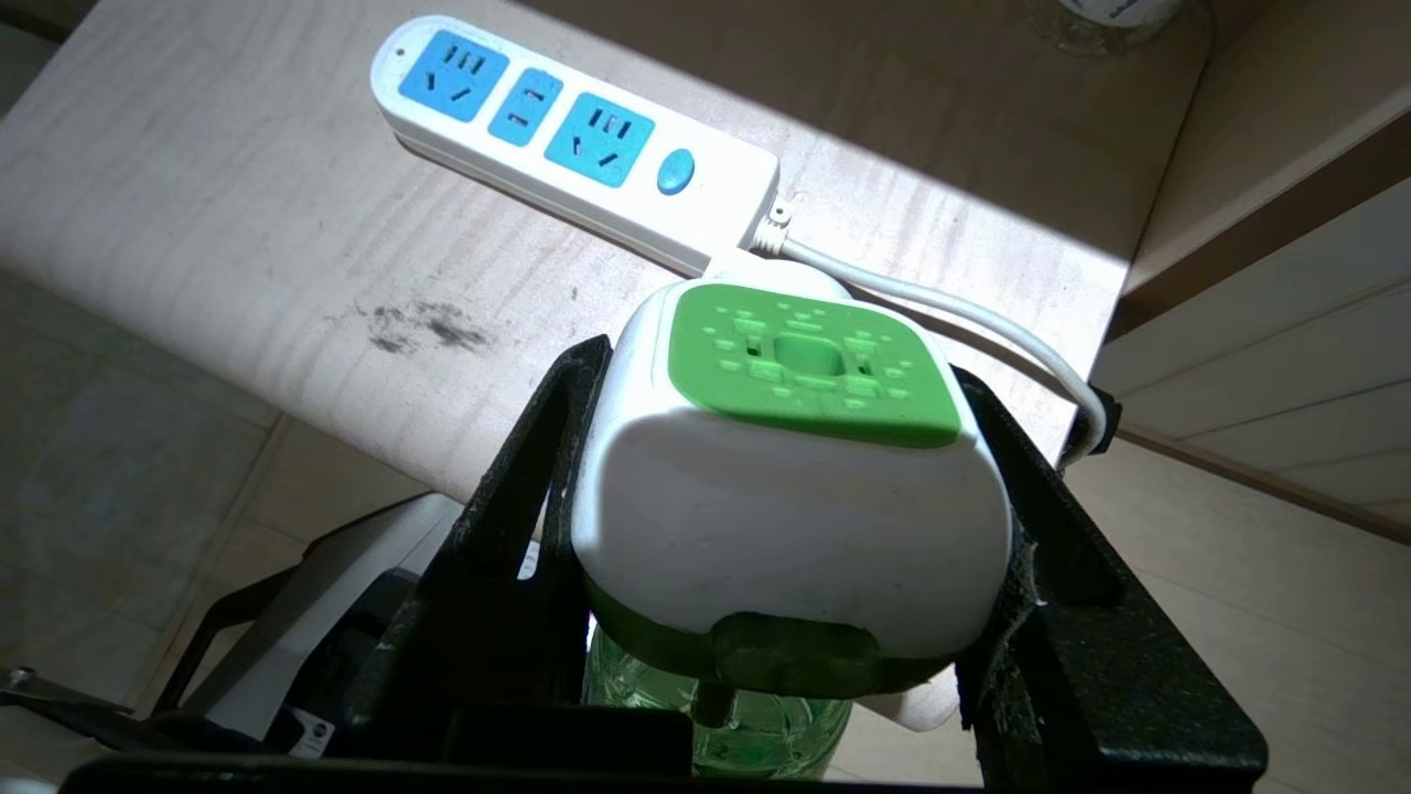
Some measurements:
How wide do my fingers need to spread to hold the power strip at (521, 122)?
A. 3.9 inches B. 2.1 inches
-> B
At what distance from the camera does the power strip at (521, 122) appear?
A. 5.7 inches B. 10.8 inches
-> B
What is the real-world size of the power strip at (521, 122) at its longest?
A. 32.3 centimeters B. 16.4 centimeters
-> B
